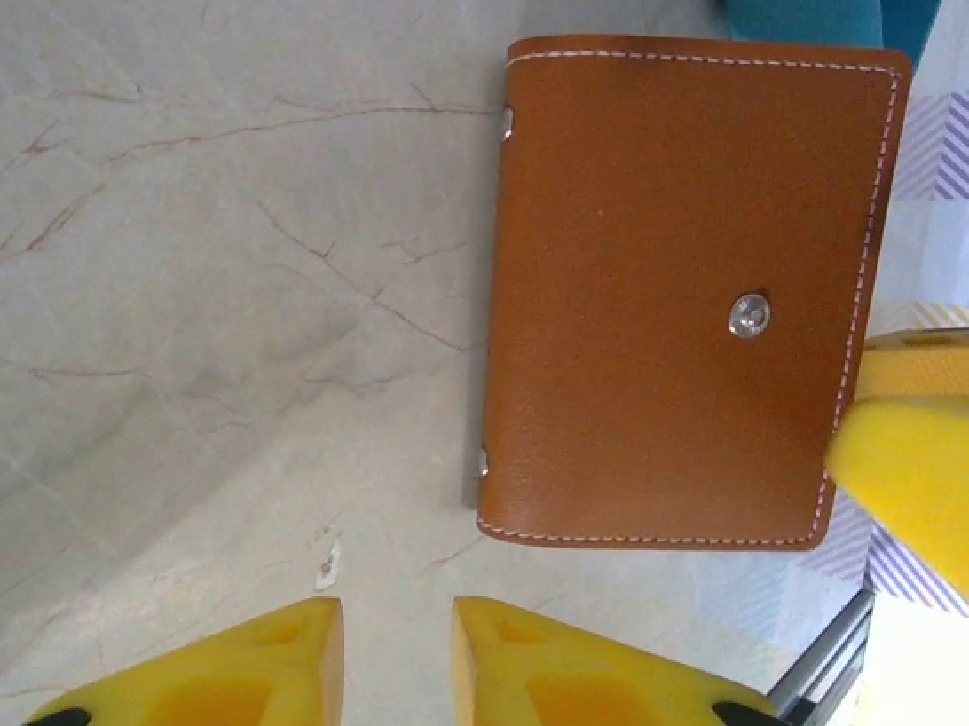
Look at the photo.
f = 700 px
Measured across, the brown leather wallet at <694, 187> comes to 0.077 metres.
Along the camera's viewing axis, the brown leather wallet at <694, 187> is 0.136 metres out.
